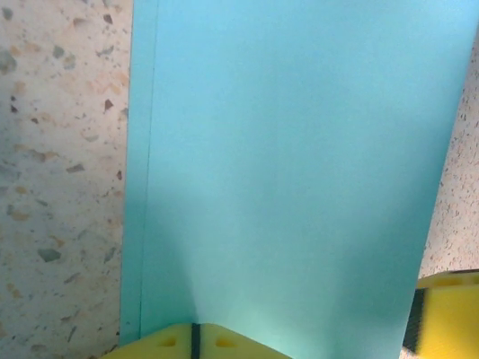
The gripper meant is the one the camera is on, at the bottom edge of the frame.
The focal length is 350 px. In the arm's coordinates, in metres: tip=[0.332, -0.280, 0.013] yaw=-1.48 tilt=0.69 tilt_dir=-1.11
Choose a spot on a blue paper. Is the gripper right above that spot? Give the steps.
Blue paper: at (292, 120)
Where the gripper would land: (191, 339)
Error right in the picture ≈ 0.033 m
Error up in the picture ≈ 0.058 m
Picture right, in the arm's axes = (cos(yaw), sin(yaw)) = (cos(-1.48), sin(-1.48)) = (0.091, -0.996)
Picture up, in the arm's axes = (-sin(yaw), cos(yaw)) = (0.996, 0.091)
Move = error right × picture right + error up × picture up = 0.033 × (0.091, -0.996) + 0.058 × (0.996, 0.091) = (0.061, -0.028) m
Goal = tip + move = (0.332, -0.280) + (0.061, -0.028) = (0.393, -0.308) m
Length of the move = √(0.061² + (-0.028)²) = 0.067 m
Lined up (within 0.02 m)? 0.067 ≥ 0.02, so no
